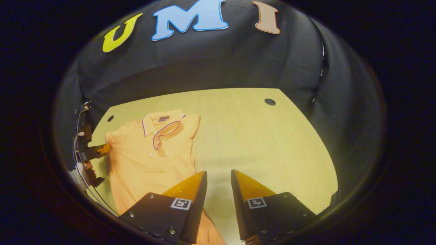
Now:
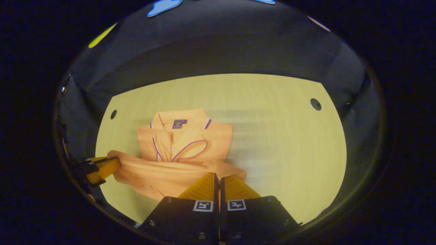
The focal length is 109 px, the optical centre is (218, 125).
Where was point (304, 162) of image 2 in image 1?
[263, 137]
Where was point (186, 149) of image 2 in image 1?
[166, 129]
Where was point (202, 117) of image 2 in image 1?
[179, 114]
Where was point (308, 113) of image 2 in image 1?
[262, 107]
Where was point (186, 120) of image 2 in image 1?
[168, 116]
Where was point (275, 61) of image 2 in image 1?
[233, 76]
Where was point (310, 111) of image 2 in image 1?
[264, 106]
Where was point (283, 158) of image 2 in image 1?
[241, 134]
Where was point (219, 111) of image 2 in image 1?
[191, 111]
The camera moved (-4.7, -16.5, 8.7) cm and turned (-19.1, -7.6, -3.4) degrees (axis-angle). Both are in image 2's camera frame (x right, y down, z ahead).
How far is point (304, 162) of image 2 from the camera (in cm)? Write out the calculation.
Match in image 1: (263, 137)
Lens distortion: too large to triangulate
Depth ≈ 20.9 cm
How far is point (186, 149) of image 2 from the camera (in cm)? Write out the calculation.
Match in image 1: (166, 129)
Lens distortion: too large to triangulate
Depth ≈ 23.2 cm
